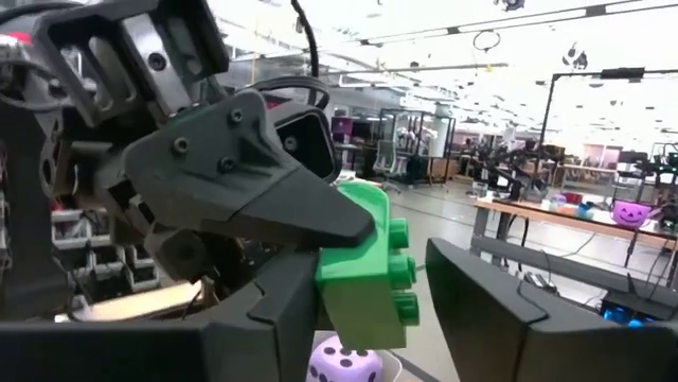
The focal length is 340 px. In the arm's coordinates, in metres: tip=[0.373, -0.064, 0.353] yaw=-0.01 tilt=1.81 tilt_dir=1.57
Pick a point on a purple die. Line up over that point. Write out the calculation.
Purple die: at (340, 365)
Spot straight below the gripper: (373, 250)
Gap right in the image ≈ 0.003 m
Gap up in the image ≈ 0.317 m, after correcting for the viewing angle (in raw pixels, the point is below the landing spot)
Image right, in the arm's axes = (cos(yaw), sin(yaw)) = (cos(-0.01), sin(-0.01)) = (1.000, -0.010)
Image up, in the arm's axes = (-sin(yaw), cos(yaw)) = (0.010, 1.000)
Move = gap right · image right + gap up · image up = 0.003 · (1.000, -0.010) + 0.317 · (0.010, 1.000) = (0.006, 0.317) m
New position = tip + move = (0.373, -0.064) + (0.006, 0.317) = (0.379, 0.253) m
Length of the move = √(0.006² + 0.317²) = 0.317 m
Already lined up (within 0.02 m)? 0.317 ≥ 0.02, so no
